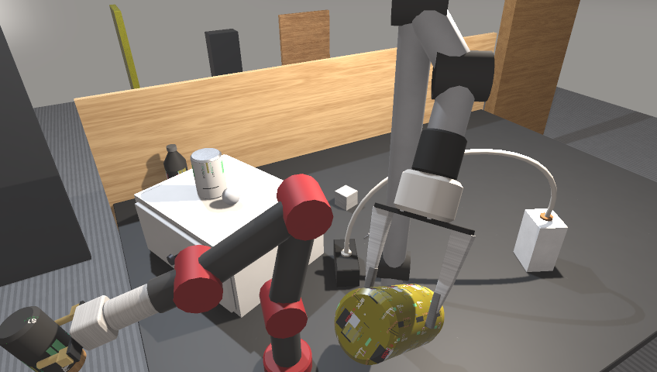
For the cube seen at x=345, y=198 versus the ball seen at x=231, y=196, closer to the camera is the ball.
Of the can seen at x=208, y=173 and the jar seen at x=384, y=322, the one farther from the camera is the can.
Going straight from the can seen at x=208, y=173 to the ball seen at x=231, y=196 covers 0.08 m.
Along the camera's viewing axis, the spot at x=347, y=205 is 1.30 m out.
Between the spot at x=287, y=336 and the spot at x=583, y=228, the lens is nearest to the spot at x=287, y=336.
From where the picture was taken, the spot at x=370, y=84 is about 1.63 m away.
Measured from the camera, the spot at x=176, y=166 is 1.31 m away.
Between the spot at x=377, y=149 and the spot at x=562, y=284, the one lying at greater depth is the spot at x=377, y=149.
